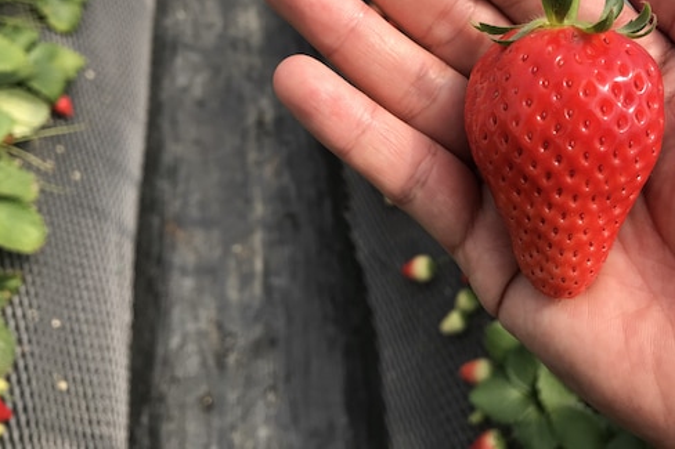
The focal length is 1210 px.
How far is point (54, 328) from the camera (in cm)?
41.9
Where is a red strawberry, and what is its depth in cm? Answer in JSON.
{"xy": [565, 133], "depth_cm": 28.7}
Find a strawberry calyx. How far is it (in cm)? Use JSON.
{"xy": [566, 10], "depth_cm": 29.5}
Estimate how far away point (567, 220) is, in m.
0.29
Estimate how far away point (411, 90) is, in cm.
34.6
